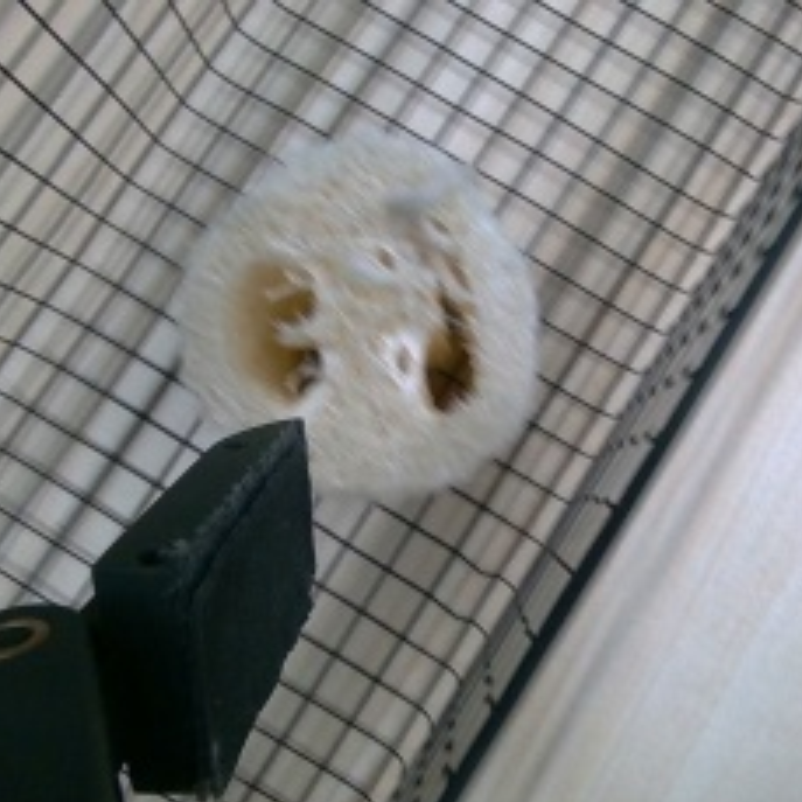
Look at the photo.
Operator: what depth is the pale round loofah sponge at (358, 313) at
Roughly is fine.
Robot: Approx. 13 cm
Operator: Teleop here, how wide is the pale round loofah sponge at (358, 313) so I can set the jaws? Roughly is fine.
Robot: Approx. 6 cm
